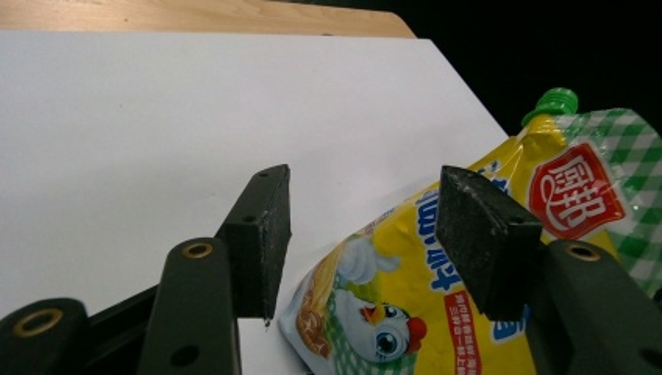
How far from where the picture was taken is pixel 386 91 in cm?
44.6

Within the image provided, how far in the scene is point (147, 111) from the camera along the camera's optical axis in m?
0.25

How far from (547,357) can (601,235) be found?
6.3 cm

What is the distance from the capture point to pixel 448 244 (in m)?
0.10

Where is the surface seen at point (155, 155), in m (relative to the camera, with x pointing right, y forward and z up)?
(-0.125, 0.240, 0.023)

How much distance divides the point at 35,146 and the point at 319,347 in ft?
0.68

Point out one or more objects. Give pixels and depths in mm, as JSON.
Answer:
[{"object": "pouch", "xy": [445, 300], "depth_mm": 149}, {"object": "red shield-shaped badge", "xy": [575, 191], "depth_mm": 123}]

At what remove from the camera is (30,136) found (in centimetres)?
20.5

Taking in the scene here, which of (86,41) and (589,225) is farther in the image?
(86,41)

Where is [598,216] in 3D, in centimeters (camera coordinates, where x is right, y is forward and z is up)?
(8.7, 10.9, -0.9)

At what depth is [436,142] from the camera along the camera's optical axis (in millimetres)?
444

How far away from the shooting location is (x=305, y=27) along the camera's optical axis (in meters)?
0.47

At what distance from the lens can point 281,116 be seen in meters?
0.32

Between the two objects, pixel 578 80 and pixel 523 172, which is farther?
pixel 578 80

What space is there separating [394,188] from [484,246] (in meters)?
0.28

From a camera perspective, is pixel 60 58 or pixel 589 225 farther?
pixel 60 58

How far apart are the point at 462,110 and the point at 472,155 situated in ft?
0.31

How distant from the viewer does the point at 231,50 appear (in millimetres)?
336
